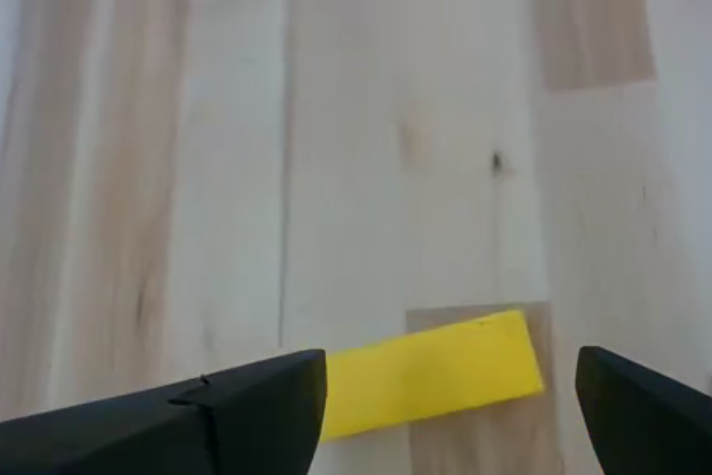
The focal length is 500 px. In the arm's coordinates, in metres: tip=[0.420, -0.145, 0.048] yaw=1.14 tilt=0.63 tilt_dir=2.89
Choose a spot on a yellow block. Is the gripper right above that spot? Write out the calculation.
Yellow block: at (432, 373)
Where the gripper would land: (459, 385)
Offset right in the picture ≈ -0.007 m
Offset up in the picture ≈ 0.004 m
Picture right, in the arm's axes = (cos(yaw), sin(yaw)) = (cos(1.14), sin(1.14)) = (0.418, 0.909)
Picture up, in the arm's axes = (-sin(yaw), cos(yaw)) = (-0.909, 0.418)
Move = offset right × picture right + offset up × picture up = -0.007 × (0.418, 0.909) + 0.004 × (-0.909, 0.418) = (-0.007, -0.005) m
Goal = tip + move = (0.420, -0.145) + (-0.007, -0.005) = (0.413, -0.150) m
Distance to move = √((-0.007)² + (-0.005)²) = 0.009 m
Lined up (within 0.02 m)? 0.009 < 0.02, so yes
